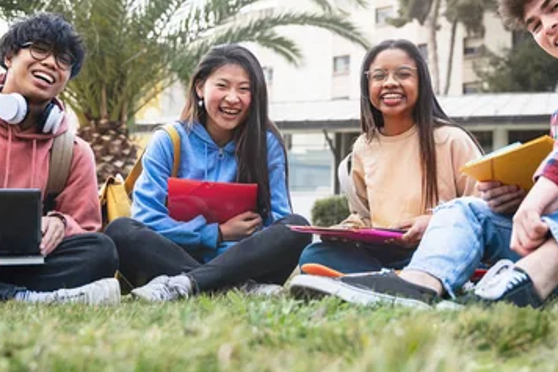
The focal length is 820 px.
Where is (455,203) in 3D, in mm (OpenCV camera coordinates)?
(643, 63, 2973)

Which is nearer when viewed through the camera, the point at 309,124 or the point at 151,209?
the point at 151,209

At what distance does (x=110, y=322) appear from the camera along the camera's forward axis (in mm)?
2149

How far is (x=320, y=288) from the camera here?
261 centimetres

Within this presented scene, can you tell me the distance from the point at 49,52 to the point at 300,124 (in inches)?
573

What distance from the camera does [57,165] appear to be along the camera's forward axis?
417 cm

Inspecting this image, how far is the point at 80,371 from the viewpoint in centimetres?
141

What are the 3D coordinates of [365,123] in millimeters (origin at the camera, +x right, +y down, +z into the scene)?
(483, -347, 4535)

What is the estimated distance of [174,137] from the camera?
4.56 meters

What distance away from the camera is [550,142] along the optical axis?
2869mm

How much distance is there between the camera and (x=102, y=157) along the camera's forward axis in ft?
31.9

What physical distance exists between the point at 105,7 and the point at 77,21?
0.45 meters

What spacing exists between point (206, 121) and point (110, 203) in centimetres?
74

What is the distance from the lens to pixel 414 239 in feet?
12.5

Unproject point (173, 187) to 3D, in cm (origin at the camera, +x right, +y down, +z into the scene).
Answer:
(-56, 1, 436)

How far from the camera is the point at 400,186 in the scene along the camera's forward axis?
14.2 feet

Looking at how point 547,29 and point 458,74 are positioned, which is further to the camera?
point 458,74

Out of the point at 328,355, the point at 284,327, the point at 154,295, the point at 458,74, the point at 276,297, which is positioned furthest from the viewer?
the point at 458,74

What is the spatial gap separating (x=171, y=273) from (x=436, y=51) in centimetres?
2845

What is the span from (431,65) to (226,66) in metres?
27.9

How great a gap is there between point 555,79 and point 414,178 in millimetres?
24014

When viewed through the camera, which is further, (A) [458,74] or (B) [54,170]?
(A) [458,74]

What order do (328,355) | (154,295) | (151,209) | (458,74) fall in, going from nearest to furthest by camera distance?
1. (328,355)
2. (154,295)
3. (151,209)
4. (458,74)
